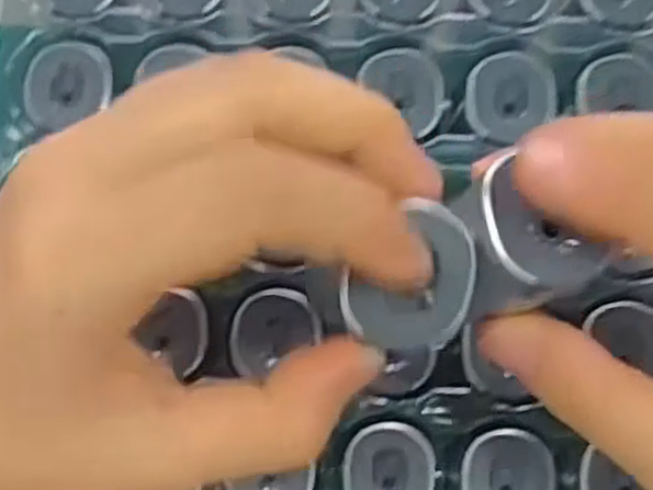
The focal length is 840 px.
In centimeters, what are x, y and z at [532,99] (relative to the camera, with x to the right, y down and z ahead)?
(6.5, -4.6, 27.8)

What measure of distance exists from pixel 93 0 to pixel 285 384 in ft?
0.56

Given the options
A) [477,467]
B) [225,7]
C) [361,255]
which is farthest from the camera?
[225,7]

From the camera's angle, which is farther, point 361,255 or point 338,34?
point 338,34

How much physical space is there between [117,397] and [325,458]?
0.11 meters

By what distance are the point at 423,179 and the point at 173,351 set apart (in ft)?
0.39

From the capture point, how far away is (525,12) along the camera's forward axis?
11.15 inches

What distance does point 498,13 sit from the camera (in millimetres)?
283

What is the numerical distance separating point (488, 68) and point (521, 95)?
14 mm

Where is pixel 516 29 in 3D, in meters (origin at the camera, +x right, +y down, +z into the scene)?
(0.061, -0.069, 0.282)

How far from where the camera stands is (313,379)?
16.4 centimetres

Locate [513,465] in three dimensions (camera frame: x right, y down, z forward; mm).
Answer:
(56, 66, 254)

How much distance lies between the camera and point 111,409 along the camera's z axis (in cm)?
15.6

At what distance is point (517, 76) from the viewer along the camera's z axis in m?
0.28

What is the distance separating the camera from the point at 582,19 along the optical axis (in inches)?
11.20

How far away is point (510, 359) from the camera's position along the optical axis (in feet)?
0.61

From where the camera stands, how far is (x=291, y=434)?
0.532 ft

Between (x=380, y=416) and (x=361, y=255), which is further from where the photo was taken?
(x=380, y=416)

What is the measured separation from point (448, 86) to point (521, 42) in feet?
0.09

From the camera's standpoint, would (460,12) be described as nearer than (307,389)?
No

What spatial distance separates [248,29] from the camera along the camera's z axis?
27.6cm

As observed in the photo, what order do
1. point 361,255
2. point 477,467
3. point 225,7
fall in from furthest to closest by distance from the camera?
1. point 225,7
2. point 477,467
3. point 361,255
